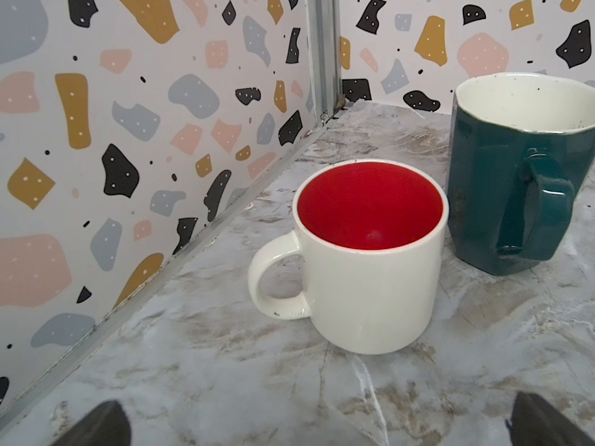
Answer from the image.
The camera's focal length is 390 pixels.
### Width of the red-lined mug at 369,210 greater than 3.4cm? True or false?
True.

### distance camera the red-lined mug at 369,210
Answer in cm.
25.3cm.

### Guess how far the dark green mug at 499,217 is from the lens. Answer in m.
0.231m.

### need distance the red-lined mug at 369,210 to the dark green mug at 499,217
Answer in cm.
7.8cm.

